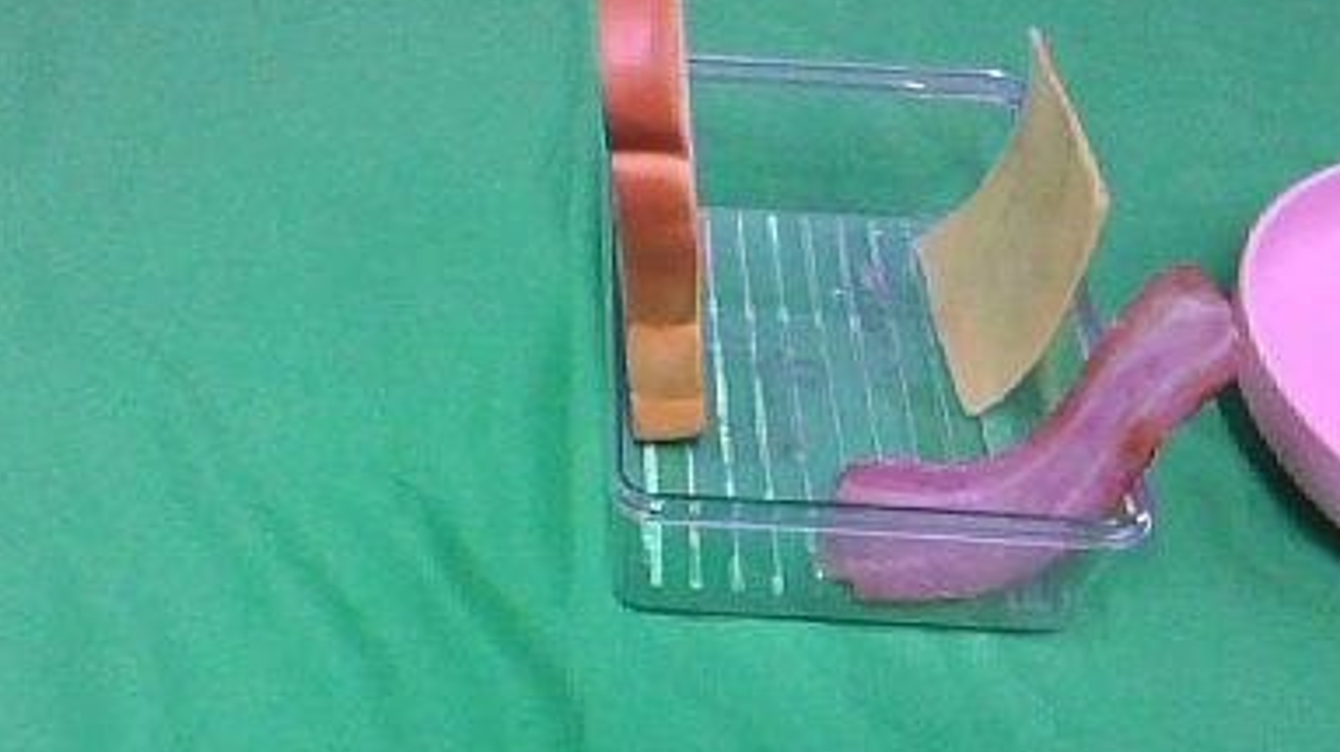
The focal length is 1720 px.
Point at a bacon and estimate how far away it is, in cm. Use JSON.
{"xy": [1177, 344], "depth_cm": 42.8}
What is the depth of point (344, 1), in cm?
64.3
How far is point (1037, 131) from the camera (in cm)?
50.3
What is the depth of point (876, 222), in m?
0.57
